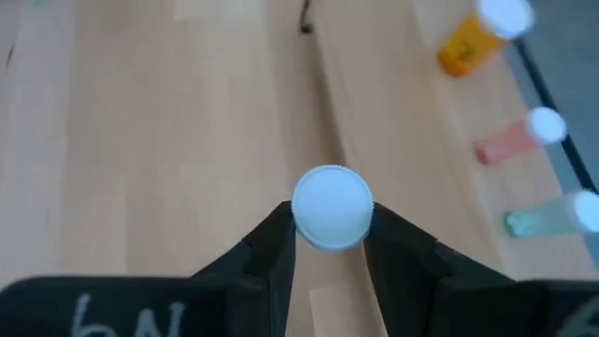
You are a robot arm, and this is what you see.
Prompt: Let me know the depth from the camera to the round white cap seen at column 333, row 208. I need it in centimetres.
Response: 9.5

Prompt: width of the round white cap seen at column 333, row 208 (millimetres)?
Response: 26

